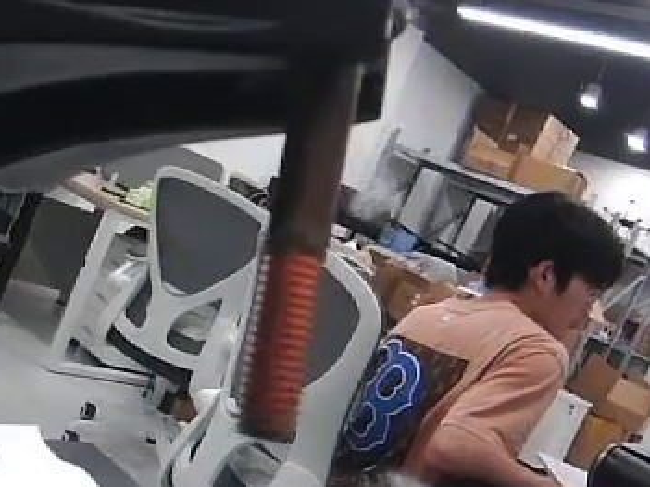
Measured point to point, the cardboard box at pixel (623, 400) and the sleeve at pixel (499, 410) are 18ft apart.
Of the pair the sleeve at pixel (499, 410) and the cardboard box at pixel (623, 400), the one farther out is the cardboard box.
